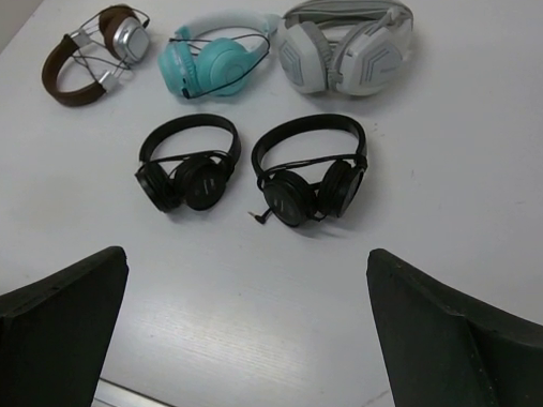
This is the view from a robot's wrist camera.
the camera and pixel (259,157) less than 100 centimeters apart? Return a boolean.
true
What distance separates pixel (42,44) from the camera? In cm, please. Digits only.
85.1
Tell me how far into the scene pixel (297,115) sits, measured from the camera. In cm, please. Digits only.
61.6
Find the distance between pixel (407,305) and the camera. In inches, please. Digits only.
4.4
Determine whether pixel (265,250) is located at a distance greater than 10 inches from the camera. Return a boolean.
true
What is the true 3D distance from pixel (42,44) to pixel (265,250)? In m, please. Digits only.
0.692
